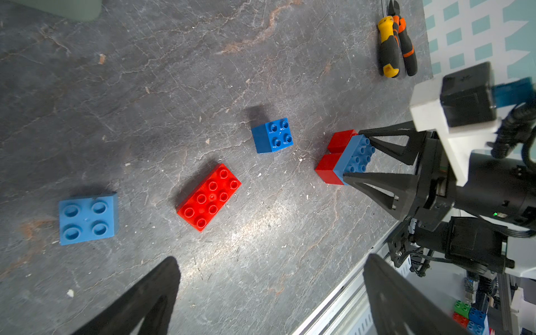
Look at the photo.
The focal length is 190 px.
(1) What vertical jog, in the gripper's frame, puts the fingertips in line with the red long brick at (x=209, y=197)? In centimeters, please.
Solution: down by 3.1cm
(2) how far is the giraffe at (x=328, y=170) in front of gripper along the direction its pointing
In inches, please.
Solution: 6.9in
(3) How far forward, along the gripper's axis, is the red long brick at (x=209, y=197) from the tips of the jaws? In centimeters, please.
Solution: 9.8cm
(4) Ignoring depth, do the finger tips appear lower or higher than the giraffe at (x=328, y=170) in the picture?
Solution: lower
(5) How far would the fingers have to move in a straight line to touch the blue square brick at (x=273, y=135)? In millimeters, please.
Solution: 145mm
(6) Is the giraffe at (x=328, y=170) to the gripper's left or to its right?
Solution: right
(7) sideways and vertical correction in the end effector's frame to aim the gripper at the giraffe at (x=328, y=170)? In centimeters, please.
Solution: right by 8.6cm; down by 4.4cm
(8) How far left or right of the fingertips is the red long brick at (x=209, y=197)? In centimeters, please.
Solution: left by 6.3cm
